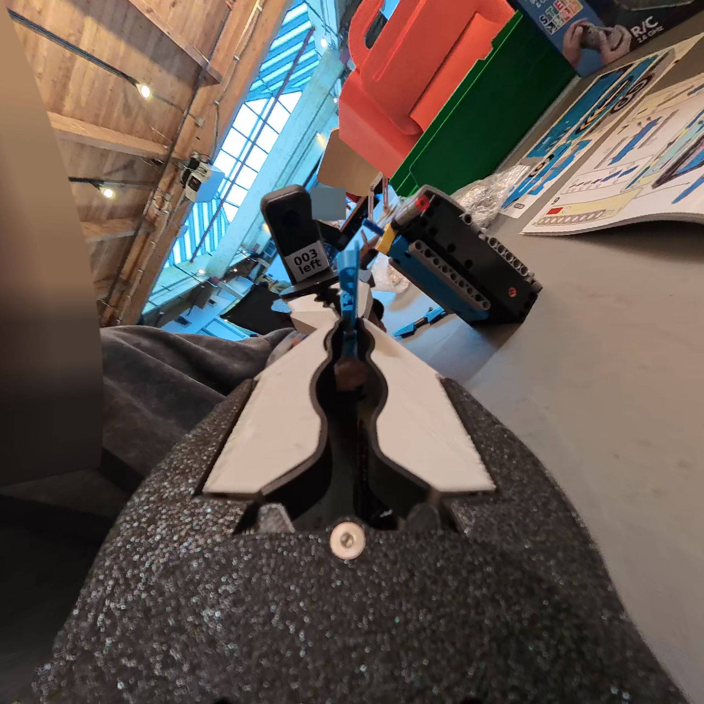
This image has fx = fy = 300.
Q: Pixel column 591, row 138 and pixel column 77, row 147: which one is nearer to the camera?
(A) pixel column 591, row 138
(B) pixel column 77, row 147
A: A
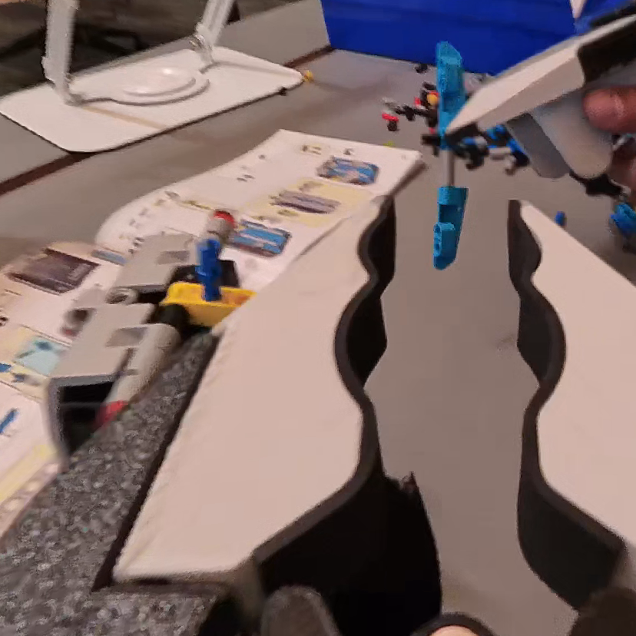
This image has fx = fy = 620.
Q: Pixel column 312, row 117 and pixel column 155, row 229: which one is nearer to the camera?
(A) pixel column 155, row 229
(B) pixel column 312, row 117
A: A
